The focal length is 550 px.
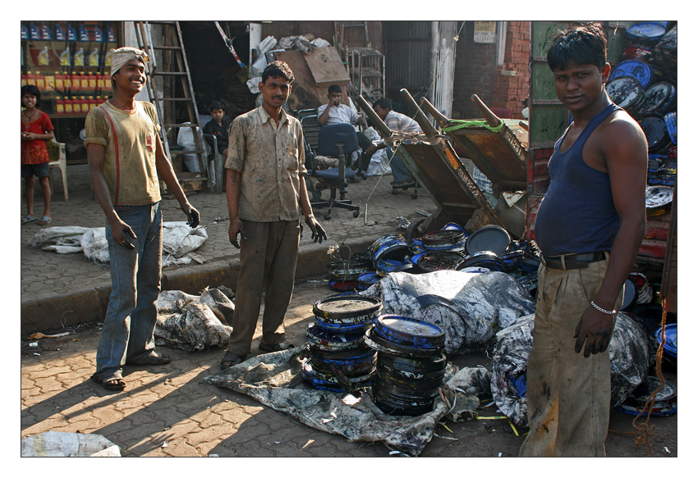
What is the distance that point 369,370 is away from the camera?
3.58m

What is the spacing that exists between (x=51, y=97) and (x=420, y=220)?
6.14 meters

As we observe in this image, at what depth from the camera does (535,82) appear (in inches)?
230

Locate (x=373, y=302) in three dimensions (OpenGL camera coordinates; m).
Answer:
(0.17, -0.45, -3.80)

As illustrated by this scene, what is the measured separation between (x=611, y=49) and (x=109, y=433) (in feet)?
22.7

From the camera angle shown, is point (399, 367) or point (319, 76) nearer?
point (399, 367)

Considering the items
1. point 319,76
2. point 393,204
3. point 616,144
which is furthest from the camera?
point 319,76

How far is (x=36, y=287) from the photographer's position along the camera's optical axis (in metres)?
4.80

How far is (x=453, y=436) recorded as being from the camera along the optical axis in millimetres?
3006

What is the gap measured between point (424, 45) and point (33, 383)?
12.4 m

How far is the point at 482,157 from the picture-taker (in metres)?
6.99

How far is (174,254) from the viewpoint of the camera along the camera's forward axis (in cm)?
569

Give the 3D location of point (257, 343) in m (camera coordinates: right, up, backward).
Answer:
(-0.73, -0.83, -4.35)

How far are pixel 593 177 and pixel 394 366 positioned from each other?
5.13 ft

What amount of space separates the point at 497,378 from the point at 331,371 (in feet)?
3.37

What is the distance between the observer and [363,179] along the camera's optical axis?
36.7ft

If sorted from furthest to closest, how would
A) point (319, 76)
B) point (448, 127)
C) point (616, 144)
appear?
point (319, 76) > point (448, 127) > point (616, 144)

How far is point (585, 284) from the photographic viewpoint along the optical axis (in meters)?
2.27

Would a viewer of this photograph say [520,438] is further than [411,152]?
No

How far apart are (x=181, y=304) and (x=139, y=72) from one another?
1984 mm

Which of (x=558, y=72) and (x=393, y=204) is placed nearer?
(x=558, y=72)

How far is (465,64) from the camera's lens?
13836 mm

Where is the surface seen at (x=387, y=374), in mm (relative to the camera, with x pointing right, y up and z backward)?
(224, -794, -3201)
